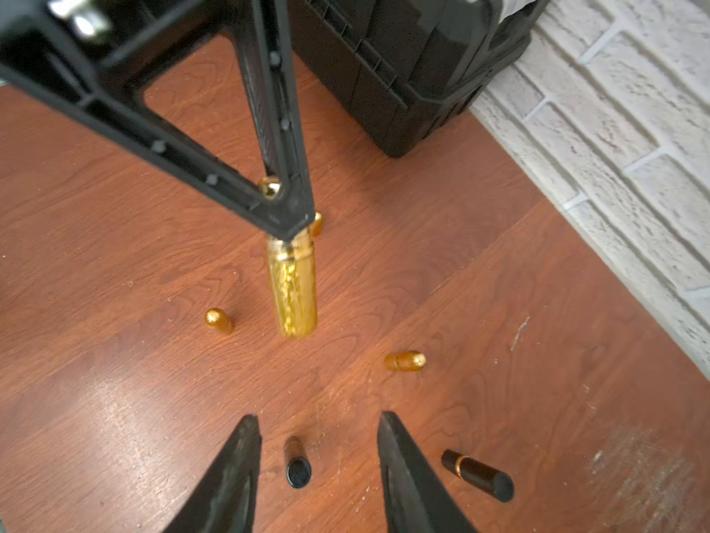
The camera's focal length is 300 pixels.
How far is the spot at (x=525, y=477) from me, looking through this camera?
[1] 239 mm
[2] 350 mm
[2] 350 mm
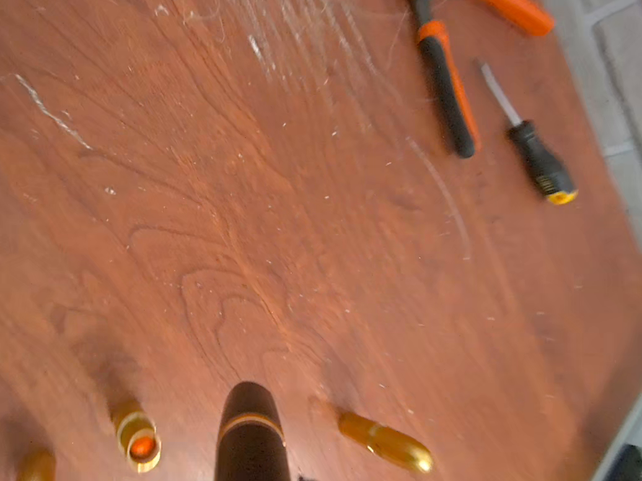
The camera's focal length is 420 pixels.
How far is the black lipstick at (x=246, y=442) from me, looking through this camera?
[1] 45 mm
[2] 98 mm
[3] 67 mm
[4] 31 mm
[2] 98 mm
